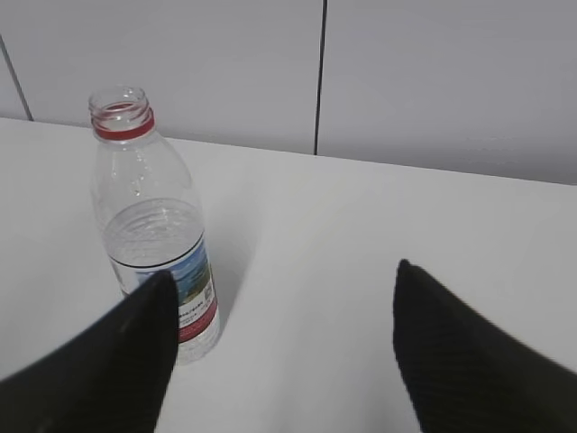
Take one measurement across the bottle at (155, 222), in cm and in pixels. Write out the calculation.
Physical size: about 5.9 cm
Edges: (103, 240), (199, 208)
Size in the image = sqrt((199 - 103)^2 + (240 - 208)^2) = 101 px
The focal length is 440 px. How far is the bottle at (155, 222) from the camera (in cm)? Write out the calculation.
Depth = focal length * physical size / size in the image = 440 * 5.9 / 101 = 25.7 cm
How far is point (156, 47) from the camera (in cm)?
53.2
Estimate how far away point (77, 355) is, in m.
0.08
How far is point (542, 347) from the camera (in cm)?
36.7
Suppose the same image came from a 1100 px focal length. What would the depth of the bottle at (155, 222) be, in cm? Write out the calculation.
Depth = focal length * physical size / size in the image = 1100 * 5.9 / 101 = 64.3 cm
